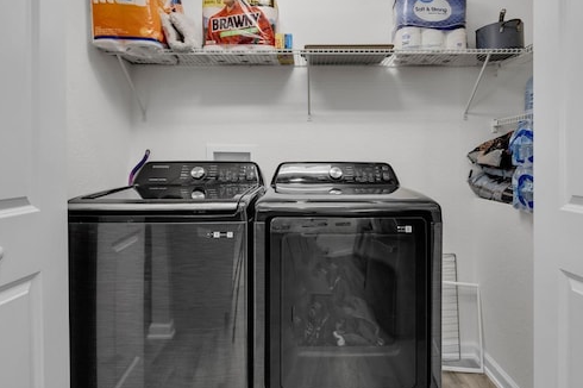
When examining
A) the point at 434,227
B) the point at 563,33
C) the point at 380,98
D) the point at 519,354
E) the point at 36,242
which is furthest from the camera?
the point at 380,98

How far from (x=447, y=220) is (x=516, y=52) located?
0.99 meters

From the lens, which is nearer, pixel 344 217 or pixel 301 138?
pixel 344 217

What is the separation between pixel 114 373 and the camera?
137 centimetres

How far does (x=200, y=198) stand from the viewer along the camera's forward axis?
4.82 feet

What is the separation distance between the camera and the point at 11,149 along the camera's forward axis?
3.07 ft

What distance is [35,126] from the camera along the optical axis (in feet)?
3.29

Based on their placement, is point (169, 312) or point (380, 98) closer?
point (169, 312)

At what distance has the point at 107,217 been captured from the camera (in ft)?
4.41

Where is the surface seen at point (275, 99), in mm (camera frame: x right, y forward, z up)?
(-90, 2162, 563)

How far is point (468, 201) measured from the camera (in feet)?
7.04

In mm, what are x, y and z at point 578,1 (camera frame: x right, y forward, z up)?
(661, 779, 442)

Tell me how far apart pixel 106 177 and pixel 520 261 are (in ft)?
6.83

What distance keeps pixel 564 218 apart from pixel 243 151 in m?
1.65

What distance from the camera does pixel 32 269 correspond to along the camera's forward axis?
1.01 metres

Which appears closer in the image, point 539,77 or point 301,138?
point 539,77

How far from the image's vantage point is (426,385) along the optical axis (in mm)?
1344

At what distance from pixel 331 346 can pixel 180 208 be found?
74cm

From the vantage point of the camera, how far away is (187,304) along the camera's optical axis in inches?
52.9

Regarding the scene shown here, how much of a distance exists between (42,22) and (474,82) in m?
2.05

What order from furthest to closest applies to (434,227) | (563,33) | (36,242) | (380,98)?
(380,98) > (434,227) > (36,242) > (563,33)

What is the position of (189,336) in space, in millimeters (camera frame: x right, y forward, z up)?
(-350, 1347, -493)

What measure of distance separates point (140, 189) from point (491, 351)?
2013 mm
